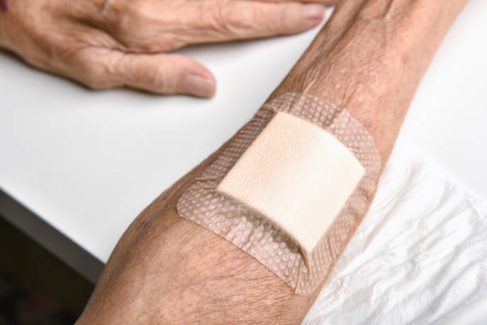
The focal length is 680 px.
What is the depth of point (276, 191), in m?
0.334
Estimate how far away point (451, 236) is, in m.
0.371
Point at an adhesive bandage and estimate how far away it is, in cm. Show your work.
Location: (290, 187)
Edges: (234, 243), (358, 122)
Span in pixels = √((358 − 234)² + (243 − 122)²) = 173 px
Actual span ≈ 8.7 cm
Distance = focal length × actual span ÷ span in pixels = 680 × 8.7 ÷ 173 = 34.2 cm
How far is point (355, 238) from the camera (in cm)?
38.3
